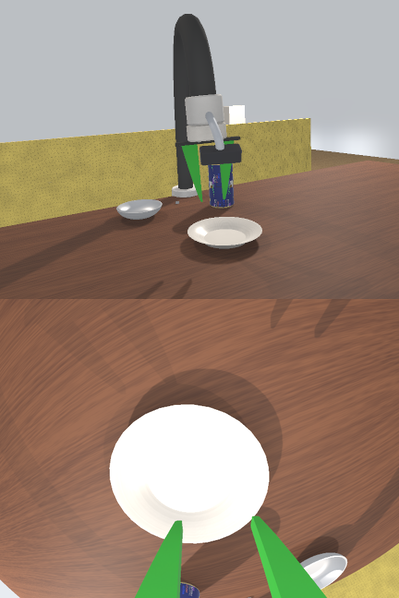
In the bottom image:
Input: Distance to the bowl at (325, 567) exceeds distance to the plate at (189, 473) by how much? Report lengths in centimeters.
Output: 6.6 centimetres.
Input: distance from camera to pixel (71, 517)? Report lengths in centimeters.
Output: 23.0 centimetres.
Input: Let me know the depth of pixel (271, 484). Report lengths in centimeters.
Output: 20.3 centimetres.
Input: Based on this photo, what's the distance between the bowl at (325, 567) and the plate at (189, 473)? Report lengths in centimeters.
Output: 29.6 centimetres.
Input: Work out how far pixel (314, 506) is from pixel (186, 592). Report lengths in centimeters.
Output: 22.0 centimetres.
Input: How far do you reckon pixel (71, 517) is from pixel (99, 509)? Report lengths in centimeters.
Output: 5.6 centimetres.
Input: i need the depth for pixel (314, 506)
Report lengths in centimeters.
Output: 21.5 centimetres.
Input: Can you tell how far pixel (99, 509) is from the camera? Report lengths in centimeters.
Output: 22.1 centimetres.
